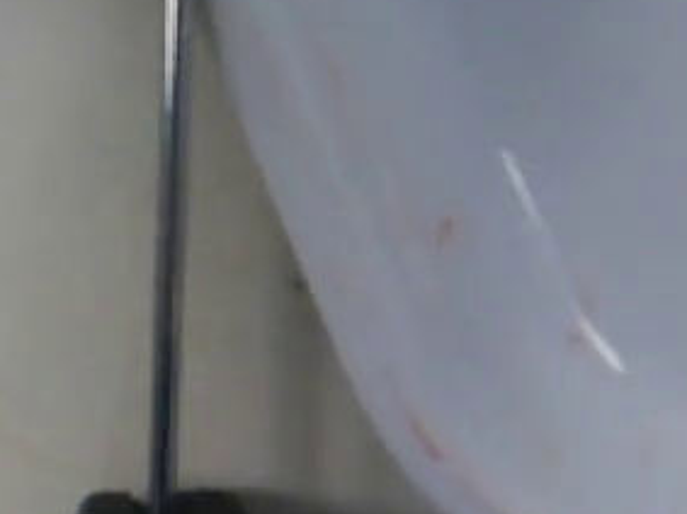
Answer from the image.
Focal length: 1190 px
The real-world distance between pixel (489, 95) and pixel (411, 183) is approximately 10 millimetres.
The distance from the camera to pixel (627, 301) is 105 millimetres.
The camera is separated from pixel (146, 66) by 109 millimetres.
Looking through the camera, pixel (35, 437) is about 119 millimetres away.
